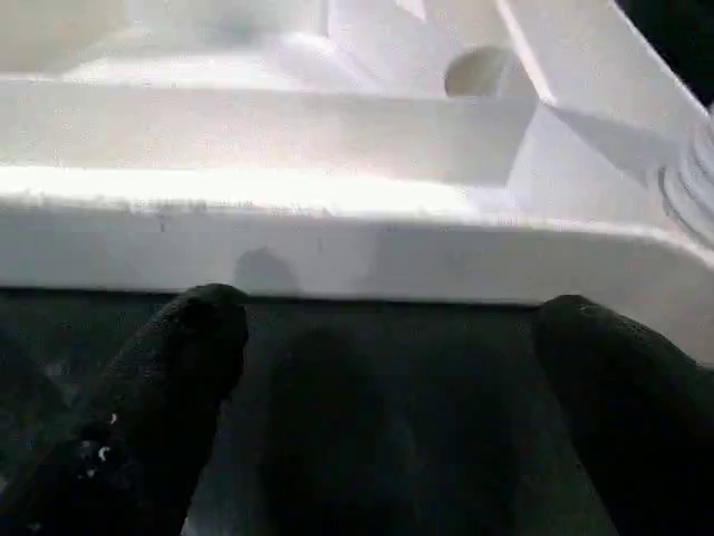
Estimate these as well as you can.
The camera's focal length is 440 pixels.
how far pixel (678, 419) from pixel (49, 495)
Answer in mm. Reply in plain English.
85 millimetres or so.
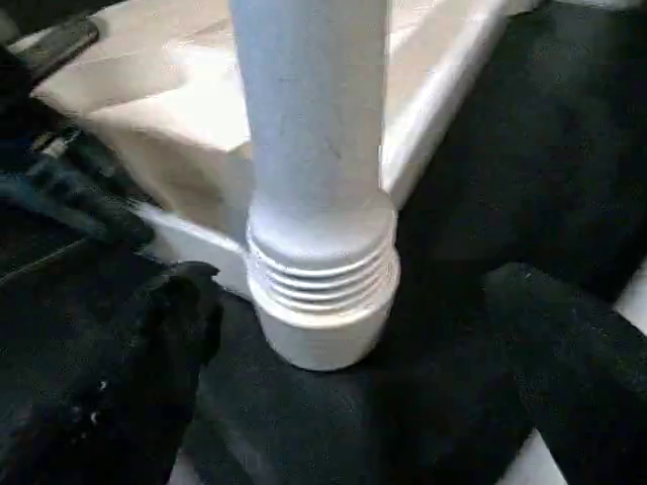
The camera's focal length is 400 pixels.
how far pixel (98, 405) from pixel (30, 275)
Answer in mm. Reply in plain English.
184 millimetres or so.
